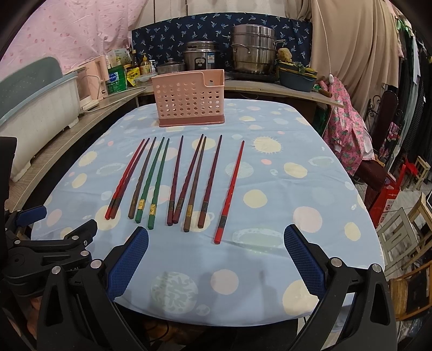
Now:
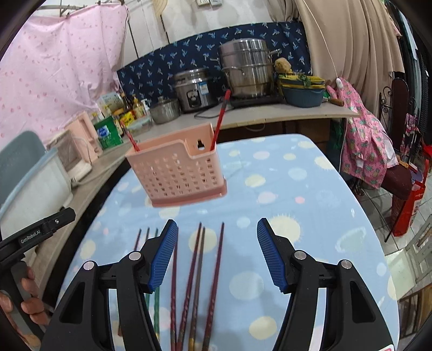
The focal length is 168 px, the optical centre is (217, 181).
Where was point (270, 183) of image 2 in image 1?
[259, 121]
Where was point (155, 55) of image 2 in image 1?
[172, 23]
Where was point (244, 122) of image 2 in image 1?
[241, 88]
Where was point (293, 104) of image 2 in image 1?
[286, 85]
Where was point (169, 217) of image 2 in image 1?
[175, 131]
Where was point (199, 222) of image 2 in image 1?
[201, 133]
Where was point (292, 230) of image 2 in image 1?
[274, 146]
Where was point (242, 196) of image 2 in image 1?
[236, 125]
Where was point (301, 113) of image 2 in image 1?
[291, 92]
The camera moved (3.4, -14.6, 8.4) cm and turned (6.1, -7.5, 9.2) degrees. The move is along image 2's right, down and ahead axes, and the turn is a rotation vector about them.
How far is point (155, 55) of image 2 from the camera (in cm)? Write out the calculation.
Same point in image 1: (172, 23)
Lens distortion: too large to triangulate
Depth ~ 89.0 cm
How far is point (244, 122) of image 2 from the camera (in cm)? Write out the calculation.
Same point in image 1: (241, 88)
Lens distortion: too large to triangulate
Depth ~ 62.6 cm
